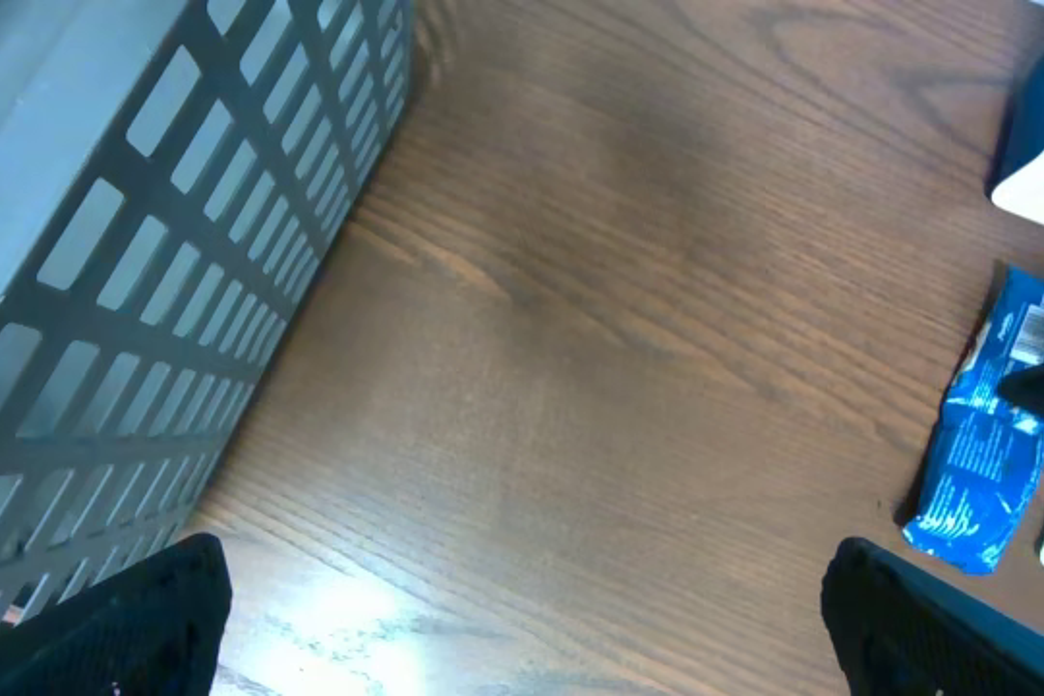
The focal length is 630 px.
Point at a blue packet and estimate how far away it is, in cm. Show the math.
Position in the image: (988, 441)
Edges: (950, 561), (1043, 282)
Span in pixels = √((1043 - 950)² + (561 - 282)²) = 294 px
Real span ≈ 18.7 cm
Distance from the camera = focal length × real span / span in pixels = 630 × 18.7 / 294 = 40.1 cm
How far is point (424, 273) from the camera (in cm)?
37.8
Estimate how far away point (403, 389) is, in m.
0.367
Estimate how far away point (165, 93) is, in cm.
15.3
